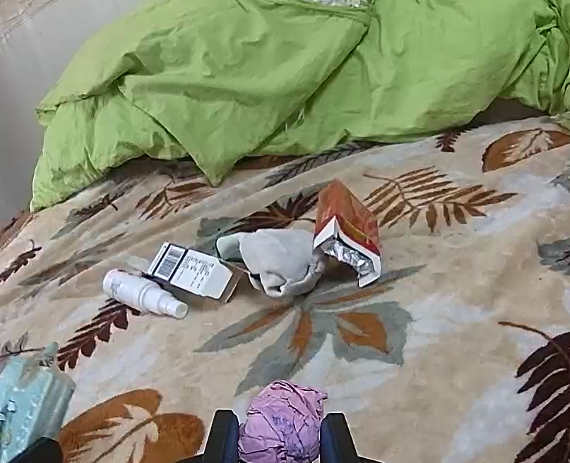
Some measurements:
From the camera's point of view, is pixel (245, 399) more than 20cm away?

yes

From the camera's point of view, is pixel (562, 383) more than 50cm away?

no

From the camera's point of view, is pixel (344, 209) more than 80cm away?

no

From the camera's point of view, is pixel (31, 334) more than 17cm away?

yes

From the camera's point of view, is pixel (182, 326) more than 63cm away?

no

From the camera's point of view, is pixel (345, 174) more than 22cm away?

yes

